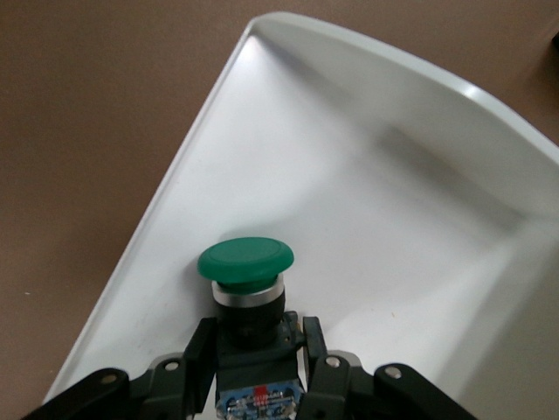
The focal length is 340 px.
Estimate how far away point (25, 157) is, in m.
0.203
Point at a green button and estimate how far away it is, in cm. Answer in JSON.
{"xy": [245, 264], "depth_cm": 13.0}
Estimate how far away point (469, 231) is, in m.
0.178
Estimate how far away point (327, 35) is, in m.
0.115
